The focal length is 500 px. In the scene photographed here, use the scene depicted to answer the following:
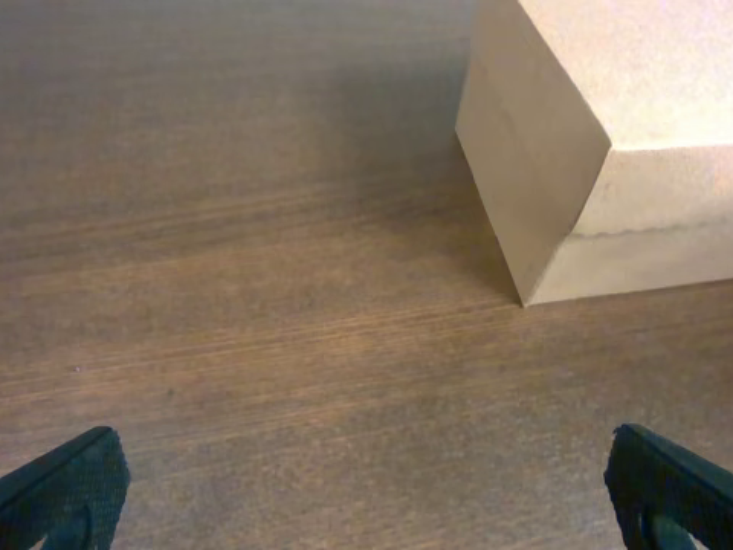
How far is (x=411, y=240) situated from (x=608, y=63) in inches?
4.71

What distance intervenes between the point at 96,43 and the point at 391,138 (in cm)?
23.1

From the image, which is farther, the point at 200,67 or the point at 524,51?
the point at 200,67

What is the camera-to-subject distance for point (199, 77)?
1.103ft

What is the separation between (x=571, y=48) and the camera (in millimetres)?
186

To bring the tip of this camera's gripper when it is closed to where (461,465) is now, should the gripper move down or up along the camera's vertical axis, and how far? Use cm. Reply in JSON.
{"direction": "down", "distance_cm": 4.2}

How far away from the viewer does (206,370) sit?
216mm

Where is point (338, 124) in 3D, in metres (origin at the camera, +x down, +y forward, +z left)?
(-0.094, 0.311, 0.018)

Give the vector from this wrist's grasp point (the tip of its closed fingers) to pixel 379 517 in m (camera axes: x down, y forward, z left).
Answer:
(0.057, 0.089, -0.004)

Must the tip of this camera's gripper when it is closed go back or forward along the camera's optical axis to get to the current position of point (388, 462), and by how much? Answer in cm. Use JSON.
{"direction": "forward", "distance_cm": 10.1}

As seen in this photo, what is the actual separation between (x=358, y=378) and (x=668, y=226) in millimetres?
142

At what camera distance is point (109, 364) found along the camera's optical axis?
0.22 meters

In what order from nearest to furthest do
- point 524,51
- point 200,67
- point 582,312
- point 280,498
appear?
point 280,498 → point 524,51 → point 582,312 → point 200,67

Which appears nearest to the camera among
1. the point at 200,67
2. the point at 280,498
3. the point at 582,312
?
the point at 280,498

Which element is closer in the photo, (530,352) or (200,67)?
(530,352)

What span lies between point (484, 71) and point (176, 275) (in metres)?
0.19

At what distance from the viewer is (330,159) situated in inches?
11.56

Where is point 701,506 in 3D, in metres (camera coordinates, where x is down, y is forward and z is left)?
(0.033, 0.070, -0.048)

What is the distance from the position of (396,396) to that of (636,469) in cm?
13.1

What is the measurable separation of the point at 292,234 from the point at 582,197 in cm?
14.4

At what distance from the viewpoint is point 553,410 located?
0.21 metres

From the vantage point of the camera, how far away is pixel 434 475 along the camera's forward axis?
19.3 centimetres

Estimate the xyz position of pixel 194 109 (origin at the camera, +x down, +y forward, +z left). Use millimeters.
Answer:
(-105, 316, 109)

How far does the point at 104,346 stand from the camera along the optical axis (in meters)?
0.22

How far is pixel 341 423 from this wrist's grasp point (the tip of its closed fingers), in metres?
0.11

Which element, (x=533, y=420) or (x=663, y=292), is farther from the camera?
(x=663, y=292)

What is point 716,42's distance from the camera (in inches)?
7.49
